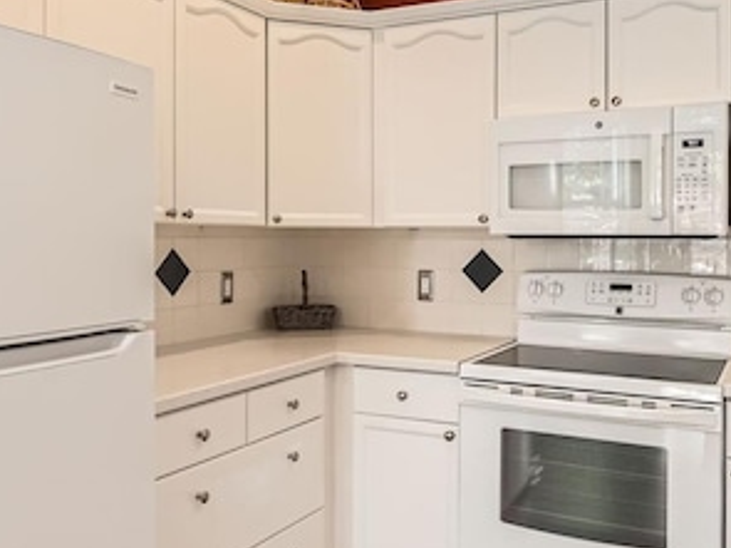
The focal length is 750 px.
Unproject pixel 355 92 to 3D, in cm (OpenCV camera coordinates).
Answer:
(-3, -69, 284)

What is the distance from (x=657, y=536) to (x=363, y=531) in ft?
3.23

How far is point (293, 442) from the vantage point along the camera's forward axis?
2423 millimetres

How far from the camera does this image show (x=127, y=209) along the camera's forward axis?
1.56 metres

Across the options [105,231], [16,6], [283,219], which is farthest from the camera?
[283,219]

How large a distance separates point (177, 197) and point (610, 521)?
1594 mm

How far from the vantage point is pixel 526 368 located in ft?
7.51

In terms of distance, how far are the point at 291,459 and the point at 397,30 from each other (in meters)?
1.58

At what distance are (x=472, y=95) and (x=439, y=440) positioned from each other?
1202 mm

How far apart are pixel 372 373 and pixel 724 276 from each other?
1.23 meters

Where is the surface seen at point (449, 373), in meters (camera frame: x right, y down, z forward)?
(0.28, 0.31, 2.41)

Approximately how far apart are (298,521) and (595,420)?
100 cm

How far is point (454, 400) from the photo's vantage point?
242 centimetres

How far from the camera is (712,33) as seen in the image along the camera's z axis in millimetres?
2232

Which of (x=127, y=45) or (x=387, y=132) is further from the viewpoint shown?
(x=387, y=132)

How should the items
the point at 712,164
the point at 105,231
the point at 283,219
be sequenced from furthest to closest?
1. the point at 283,219
2. the point at 712,164
3. the point at 105,231

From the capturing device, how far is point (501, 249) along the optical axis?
114 inches

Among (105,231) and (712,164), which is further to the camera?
(712,164)

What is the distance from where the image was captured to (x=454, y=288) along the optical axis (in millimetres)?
3012

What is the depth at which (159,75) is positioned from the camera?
2.26 meters

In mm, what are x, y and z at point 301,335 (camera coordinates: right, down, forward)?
(-243, 238, 2995)

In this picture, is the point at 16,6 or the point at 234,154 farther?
the point at 234,154

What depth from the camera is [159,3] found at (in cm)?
226
